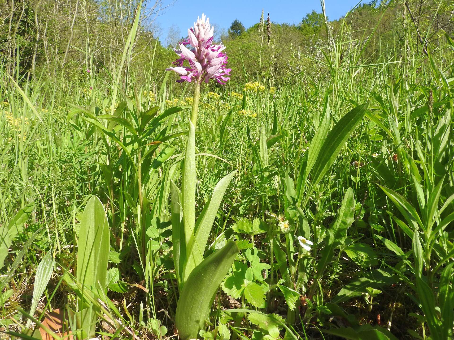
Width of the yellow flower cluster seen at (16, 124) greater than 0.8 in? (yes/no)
Yes.
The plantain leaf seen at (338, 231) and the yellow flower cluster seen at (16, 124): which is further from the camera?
The yellow flower cluster.
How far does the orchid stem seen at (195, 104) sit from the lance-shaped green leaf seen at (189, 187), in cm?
8.1 cm.
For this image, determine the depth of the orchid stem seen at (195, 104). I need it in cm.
32.7 cm.
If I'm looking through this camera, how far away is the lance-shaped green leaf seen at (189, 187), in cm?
30.1 cm.
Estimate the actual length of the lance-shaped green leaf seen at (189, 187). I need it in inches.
5.3 in.
